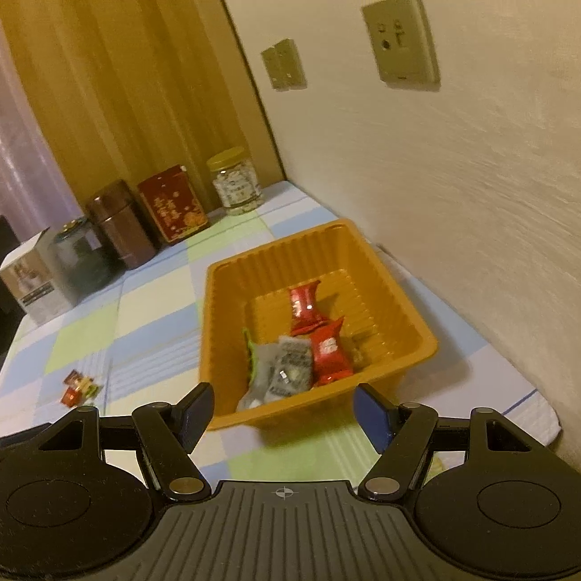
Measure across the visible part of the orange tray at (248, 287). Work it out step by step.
Actual span ≈ 21.9 cm
Edge pixels: (201, 344), (405, 294)
Span in pixels = sqrt((405 - 201)^2 + (344 - 294)^2) = 210 px
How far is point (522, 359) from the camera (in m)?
0.27
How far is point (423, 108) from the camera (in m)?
0.25
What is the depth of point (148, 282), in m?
0.66
